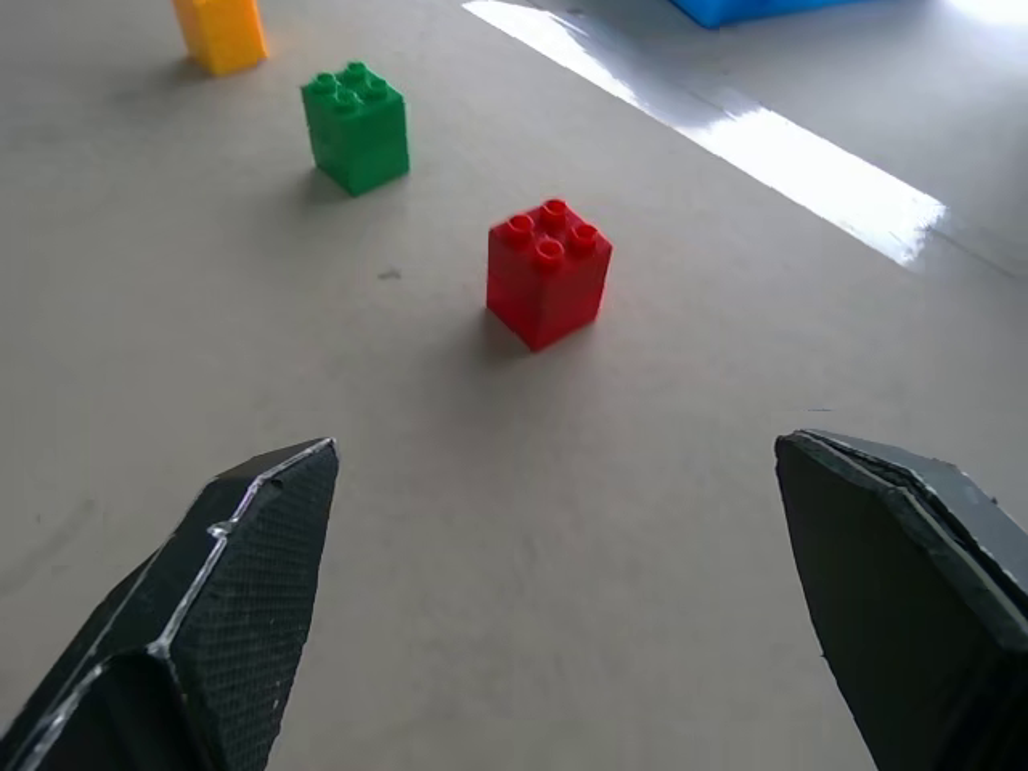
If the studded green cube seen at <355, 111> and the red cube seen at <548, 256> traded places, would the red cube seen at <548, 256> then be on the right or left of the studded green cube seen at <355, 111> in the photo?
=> Left
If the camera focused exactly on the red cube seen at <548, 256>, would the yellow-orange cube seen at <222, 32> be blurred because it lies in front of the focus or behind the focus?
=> Behind the focus
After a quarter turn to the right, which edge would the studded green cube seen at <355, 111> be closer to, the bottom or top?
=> Top
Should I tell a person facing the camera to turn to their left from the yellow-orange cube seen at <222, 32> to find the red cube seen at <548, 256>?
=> Yes
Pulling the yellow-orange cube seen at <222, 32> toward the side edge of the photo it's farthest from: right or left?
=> Right
